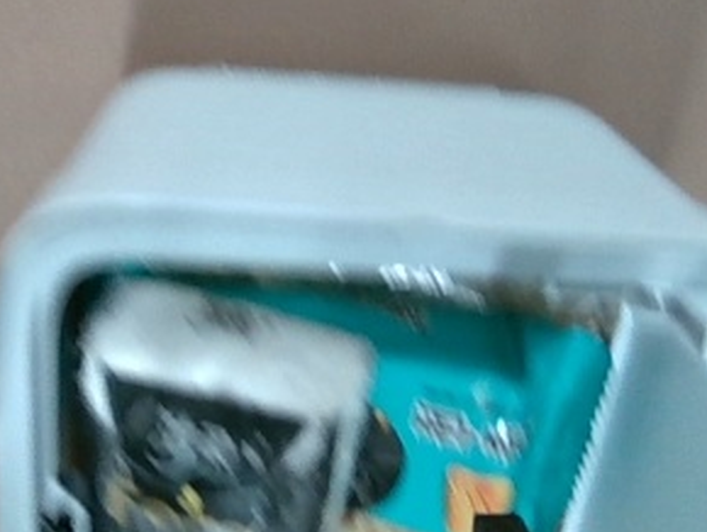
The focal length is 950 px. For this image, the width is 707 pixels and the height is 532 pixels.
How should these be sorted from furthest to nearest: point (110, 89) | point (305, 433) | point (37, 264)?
point (110, 89), point (305, 433), point (37, 264)

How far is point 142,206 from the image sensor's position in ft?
0.505

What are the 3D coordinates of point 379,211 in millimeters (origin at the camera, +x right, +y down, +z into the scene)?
(4, -10, 163)

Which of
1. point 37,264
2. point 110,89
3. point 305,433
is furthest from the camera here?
point 110,89

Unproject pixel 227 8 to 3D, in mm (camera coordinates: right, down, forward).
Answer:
(-35, -72, 257)

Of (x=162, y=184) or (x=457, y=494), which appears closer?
(x=162, y=184)

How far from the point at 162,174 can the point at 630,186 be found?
0.099 metres

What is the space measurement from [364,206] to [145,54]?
12.4 cm

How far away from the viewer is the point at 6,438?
0.548 ft

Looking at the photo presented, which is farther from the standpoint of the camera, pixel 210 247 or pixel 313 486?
pixel 313 486

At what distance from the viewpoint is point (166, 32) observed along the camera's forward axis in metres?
0.258

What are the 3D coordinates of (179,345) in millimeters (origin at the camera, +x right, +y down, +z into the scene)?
(-33, 15, 179)

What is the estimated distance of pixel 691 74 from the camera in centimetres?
27.9

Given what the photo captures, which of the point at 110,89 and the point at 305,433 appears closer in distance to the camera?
the point at 305,433

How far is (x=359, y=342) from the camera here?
189 mm

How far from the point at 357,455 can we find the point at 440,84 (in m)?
0.120

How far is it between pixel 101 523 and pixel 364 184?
3.38 inches

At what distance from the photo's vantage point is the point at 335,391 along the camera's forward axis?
179 millimetres

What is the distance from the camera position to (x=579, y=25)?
269mm

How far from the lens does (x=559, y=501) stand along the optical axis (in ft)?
0.688

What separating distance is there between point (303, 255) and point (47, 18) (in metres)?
0.139

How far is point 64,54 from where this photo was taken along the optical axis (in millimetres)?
259

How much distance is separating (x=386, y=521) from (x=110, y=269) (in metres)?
0.080
